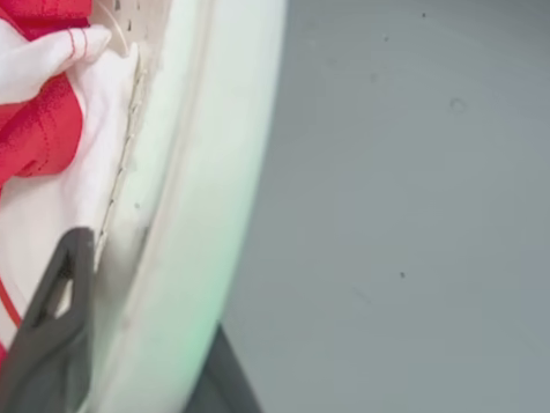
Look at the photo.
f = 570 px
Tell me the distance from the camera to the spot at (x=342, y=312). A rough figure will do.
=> 0.32m.
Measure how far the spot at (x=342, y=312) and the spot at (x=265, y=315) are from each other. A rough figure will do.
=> 0.04m.
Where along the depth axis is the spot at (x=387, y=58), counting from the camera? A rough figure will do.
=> 0.34m.
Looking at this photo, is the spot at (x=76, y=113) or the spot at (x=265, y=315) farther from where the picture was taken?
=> The spot at (x=265, y=315).
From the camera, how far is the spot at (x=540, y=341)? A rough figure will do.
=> 0.33m.
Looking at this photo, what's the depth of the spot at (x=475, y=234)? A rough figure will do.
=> 0.34m.
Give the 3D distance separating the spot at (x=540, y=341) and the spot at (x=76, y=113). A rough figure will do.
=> 0.26m.
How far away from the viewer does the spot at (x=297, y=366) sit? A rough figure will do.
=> 0.31m.
